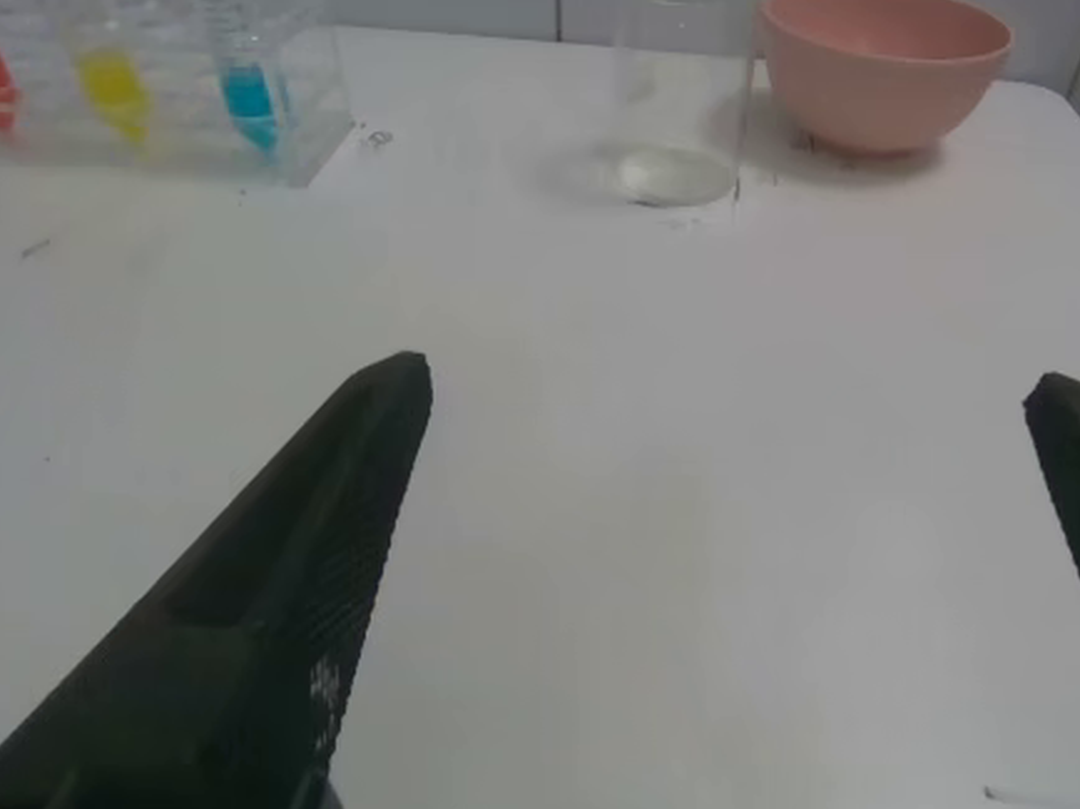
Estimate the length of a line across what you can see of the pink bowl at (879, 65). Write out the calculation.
True size ~ 12.7 cm
Edge pixels: (770, 68), (1001, 68)
Size in the image = 1001 - 770 = 231 px
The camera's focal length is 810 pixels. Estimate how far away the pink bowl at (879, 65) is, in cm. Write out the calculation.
Distance = focal length * true size / size in the image = 810 * 12.7 / 231 = 44.5 cm
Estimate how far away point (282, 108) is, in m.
0.424
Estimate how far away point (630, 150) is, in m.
0.436
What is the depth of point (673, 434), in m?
0.311
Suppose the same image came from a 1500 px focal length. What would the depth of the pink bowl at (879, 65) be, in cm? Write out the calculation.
Distance = focal length * true size / size in the image = 1500 * 12.7 / 231 = 82.5 cm
